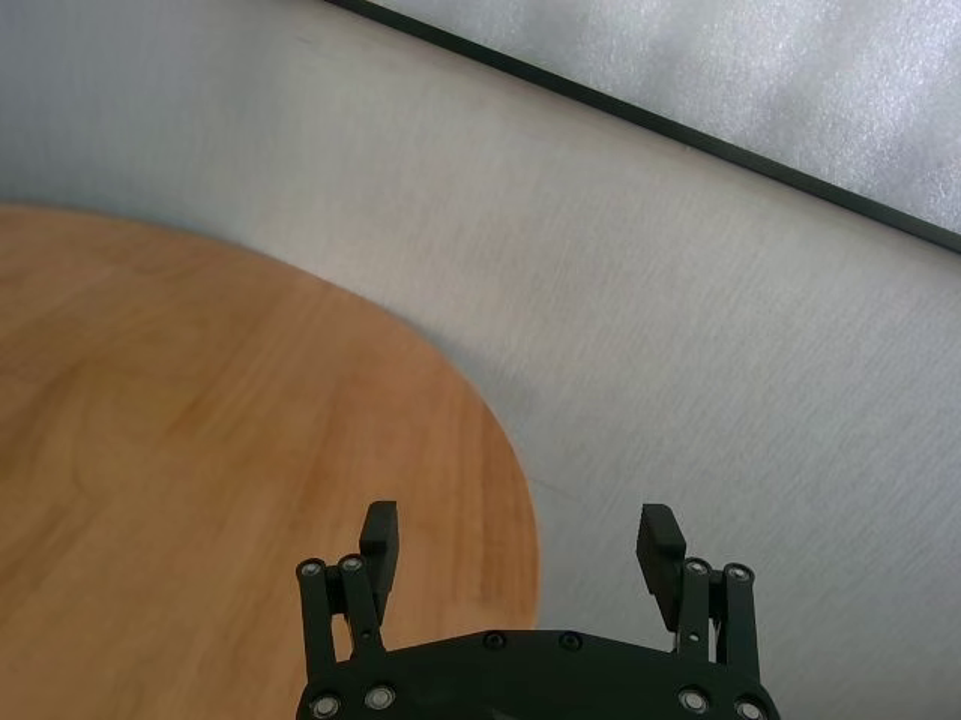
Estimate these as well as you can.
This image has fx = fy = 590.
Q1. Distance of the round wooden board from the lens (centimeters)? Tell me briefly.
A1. Along the camera's viewing axis, the round wooden board is 36.2 cm out.

